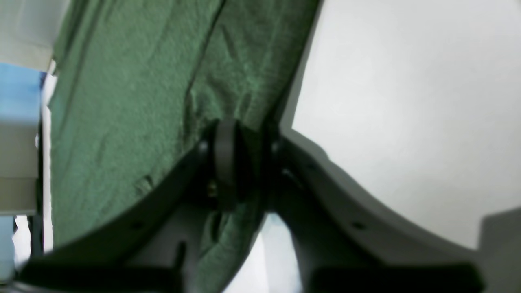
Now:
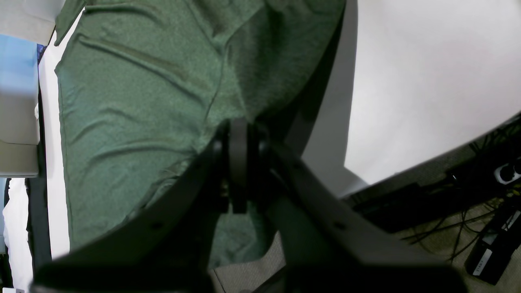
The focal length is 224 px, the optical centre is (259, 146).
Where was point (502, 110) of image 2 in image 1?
out of view
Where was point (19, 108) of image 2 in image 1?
[19, 139]
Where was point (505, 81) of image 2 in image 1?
out of view
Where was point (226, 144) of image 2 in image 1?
on the gripper
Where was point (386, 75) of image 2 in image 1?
out of view
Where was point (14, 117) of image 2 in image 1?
[14, 150]
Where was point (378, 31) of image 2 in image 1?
out of view
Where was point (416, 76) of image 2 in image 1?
out of view
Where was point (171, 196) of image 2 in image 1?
on the gripper
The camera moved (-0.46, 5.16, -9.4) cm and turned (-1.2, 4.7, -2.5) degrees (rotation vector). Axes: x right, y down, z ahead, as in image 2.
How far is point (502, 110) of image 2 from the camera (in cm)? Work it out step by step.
Same point in image 1: out of view, so can't triangulate
Depth ≈ 11.2 cm
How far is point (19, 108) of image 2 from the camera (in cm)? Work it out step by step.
Same point in image 1: (19, 139)
Lens distortion: too large to triangulate
Depth ≈ 64.6 cm
